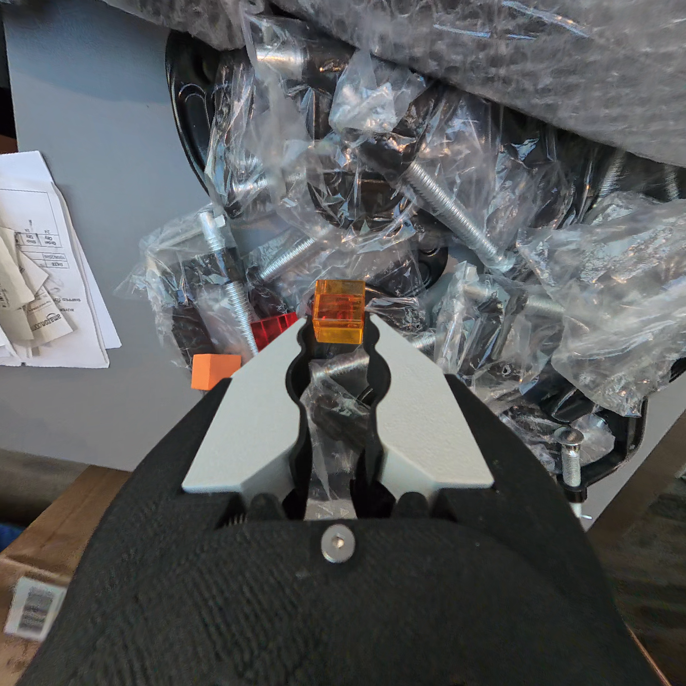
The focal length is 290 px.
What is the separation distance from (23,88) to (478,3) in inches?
10.23

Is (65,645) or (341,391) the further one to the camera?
(341,391)

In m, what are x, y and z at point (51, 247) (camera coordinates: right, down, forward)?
(-0.210, -0.069, 0.207)

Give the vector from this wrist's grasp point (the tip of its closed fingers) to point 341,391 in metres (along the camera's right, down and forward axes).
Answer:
(0.001, 0.046, 0.041)

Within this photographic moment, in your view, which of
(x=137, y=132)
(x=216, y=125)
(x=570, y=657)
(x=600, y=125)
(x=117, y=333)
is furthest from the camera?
(x=117, y=333)

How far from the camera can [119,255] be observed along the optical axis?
0.215 metres

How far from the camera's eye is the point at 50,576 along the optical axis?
262 mm

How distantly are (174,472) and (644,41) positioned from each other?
19.4 cm

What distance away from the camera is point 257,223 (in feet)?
0.688

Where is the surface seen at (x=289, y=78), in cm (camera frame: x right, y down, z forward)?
(-2.4, -11.8, 12.8)

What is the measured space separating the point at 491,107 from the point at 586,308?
117 millimetres

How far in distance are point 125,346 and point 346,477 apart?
0.210m

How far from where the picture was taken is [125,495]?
0.061 metres

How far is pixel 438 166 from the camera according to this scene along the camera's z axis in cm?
15.6

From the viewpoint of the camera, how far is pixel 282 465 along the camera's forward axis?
2.69 inches

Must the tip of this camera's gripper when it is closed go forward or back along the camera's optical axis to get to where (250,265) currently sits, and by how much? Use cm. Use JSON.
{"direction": "forward", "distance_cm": 4.3}

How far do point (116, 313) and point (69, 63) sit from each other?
0.516ft

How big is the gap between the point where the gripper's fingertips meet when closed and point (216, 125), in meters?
0.122

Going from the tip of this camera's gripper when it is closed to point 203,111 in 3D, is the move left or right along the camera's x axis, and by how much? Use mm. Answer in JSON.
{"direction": "left", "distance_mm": 77}

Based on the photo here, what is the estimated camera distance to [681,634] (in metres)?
2.014

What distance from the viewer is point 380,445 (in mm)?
72

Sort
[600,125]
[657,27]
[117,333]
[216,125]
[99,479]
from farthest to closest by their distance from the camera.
[99,479] → [117,333] → [216,125] → [600,125] → [657,27]

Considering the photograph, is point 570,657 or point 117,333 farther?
point 117,333

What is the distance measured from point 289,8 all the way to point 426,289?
16.6 cm

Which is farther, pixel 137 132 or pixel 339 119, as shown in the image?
pixel 137 132

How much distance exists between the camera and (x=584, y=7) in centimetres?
9.4

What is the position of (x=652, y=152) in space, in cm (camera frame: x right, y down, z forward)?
(14.5, -8.9, 13.5)
